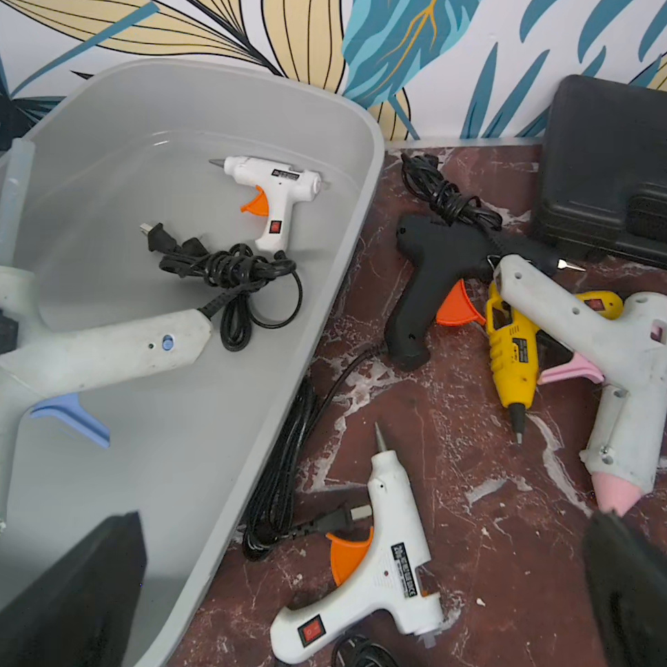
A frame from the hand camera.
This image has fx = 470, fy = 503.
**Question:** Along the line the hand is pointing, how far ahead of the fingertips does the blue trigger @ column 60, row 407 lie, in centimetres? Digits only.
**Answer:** 16.4

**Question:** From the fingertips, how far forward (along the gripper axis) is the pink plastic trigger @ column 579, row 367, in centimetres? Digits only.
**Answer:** 23.3

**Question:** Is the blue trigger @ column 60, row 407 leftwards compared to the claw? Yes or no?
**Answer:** Yes

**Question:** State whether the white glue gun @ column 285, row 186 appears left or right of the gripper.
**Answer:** left

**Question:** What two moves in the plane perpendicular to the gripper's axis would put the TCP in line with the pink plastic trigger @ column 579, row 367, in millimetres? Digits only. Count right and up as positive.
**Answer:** (+170, -135)

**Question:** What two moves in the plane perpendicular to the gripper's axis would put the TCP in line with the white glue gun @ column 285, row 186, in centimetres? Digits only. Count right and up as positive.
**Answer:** (-7.9, -5.0)

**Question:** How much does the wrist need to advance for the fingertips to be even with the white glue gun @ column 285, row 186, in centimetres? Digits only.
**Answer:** 40.0

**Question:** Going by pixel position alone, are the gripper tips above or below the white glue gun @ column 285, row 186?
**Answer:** Below

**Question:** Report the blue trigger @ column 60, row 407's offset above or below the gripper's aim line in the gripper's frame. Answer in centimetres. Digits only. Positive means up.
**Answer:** -11.5

